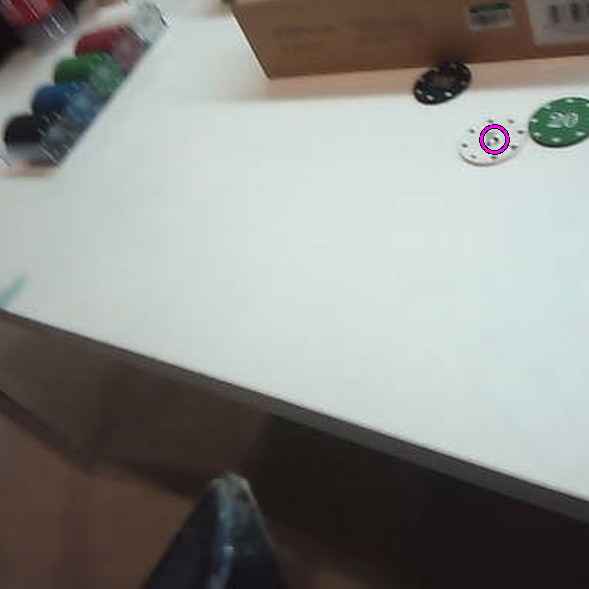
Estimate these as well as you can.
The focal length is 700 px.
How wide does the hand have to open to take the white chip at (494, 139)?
about 3.7 cm

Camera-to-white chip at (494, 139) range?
about 41.0 cm

